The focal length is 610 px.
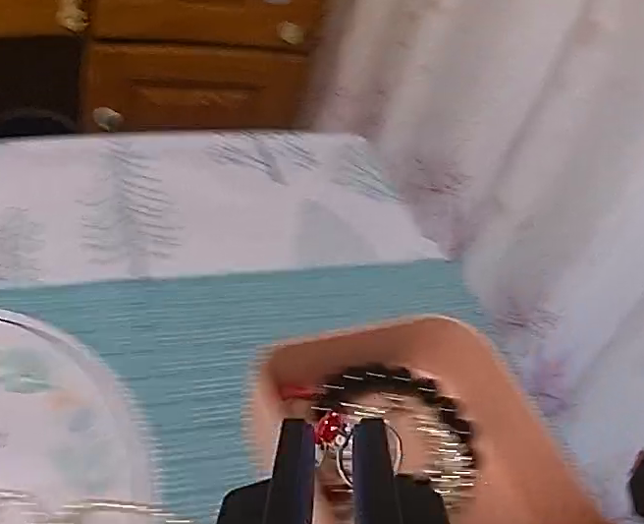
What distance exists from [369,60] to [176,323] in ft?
1.824

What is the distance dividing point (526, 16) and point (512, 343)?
33.7 cm

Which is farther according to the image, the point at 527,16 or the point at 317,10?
the point at 317,10

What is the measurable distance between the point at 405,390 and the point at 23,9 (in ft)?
2.441

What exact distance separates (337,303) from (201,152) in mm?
171

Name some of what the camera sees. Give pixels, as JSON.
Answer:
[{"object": "red-stoned silver ring", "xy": [329, 436]}, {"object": "white pearl necklace", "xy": [77, 523]}]

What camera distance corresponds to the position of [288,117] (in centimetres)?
99.4

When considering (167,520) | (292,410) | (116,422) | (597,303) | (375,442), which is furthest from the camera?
(597,303)

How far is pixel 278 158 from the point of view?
0.476 meters

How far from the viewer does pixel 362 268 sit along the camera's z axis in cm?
40.5

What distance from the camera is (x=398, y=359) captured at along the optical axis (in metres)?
0.331

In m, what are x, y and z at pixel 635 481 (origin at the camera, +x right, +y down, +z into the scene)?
(0.075, 0.052, 0.123)

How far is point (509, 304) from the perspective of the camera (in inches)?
23.07

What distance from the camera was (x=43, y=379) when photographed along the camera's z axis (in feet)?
0.931

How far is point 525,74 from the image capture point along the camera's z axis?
532 mm

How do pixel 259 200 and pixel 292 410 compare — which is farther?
pixel 259 200

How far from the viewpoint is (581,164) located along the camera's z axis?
1.542 feet

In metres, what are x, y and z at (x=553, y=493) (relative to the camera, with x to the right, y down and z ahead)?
(0.118, 0.118, 0.275)
